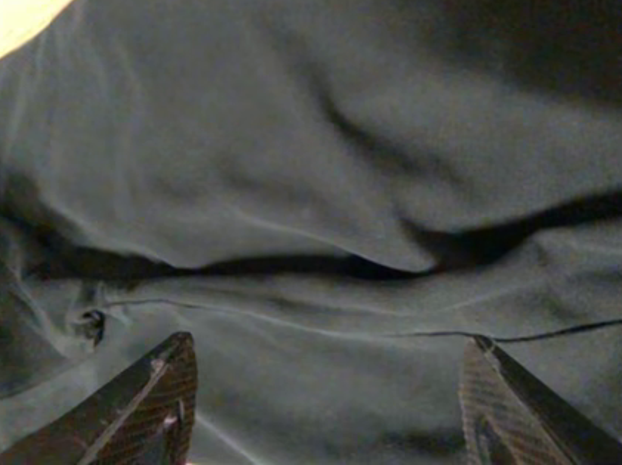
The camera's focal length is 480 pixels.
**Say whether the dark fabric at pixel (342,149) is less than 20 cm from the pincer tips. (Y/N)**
Y

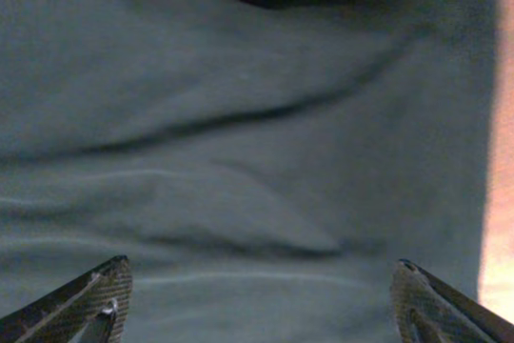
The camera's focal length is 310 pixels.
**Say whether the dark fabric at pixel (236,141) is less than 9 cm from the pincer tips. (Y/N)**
N

